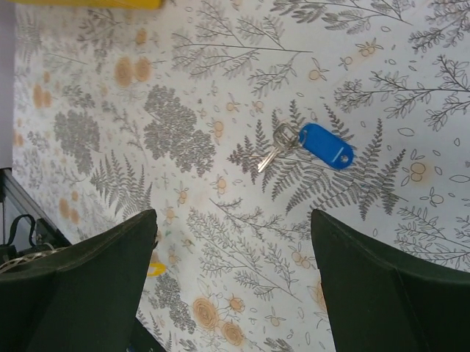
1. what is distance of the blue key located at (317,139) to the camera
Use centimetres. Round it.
24 cm.
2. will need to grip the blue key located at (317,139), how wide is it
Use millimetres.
21 mm.
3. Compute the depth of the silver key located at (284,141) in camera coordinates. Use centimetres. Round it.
26 cm.
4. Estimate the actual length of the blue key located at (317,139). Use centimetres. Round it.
5 cm.
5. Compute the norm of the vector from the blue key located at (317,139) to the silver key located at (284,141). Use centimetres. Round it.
3 cm.
